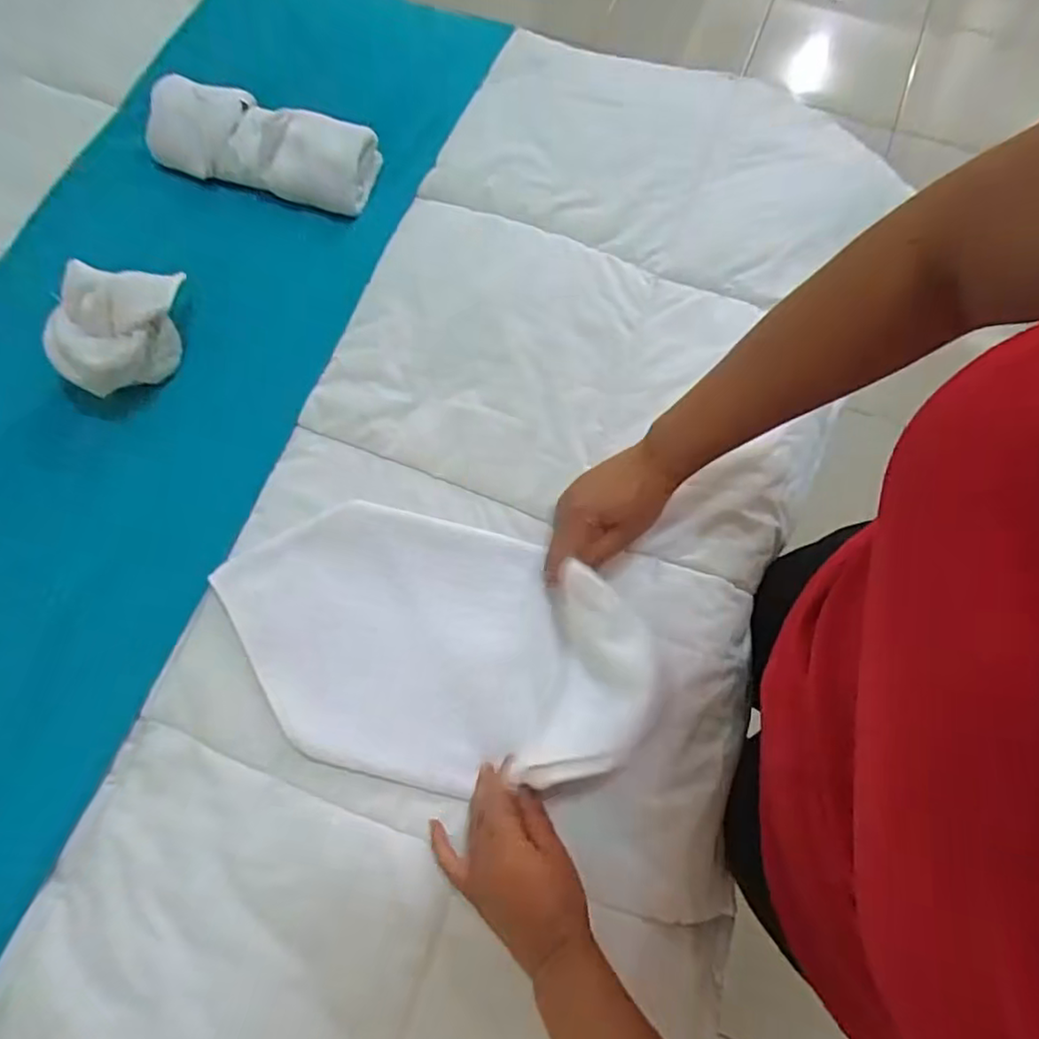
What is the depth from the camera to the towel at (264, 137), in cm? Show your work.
Edge pixels: (148, 114), (378, 174)
Physical span across the view ≈ 24.3 cm
Apparent span = √((378 - 148)² + (174 - 114)²) = 238 px
Focal length ≈ 630 px
Distance from the camera = focal length × physical span / apparent span = 630 × 24.3 / 238 = 64.3 cm
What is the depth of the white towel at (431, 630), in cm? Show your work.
Edge pixels: (208, 577), (657, 689)
Physical span across the view ≈ 37.1 cm
Apparent span = √((657 - 208)² + (689 - 577)²) = 463 px
Distance from the camera = focal length × physical span / apparent span = 630 × 37.1 / 463 = 50.5 cm
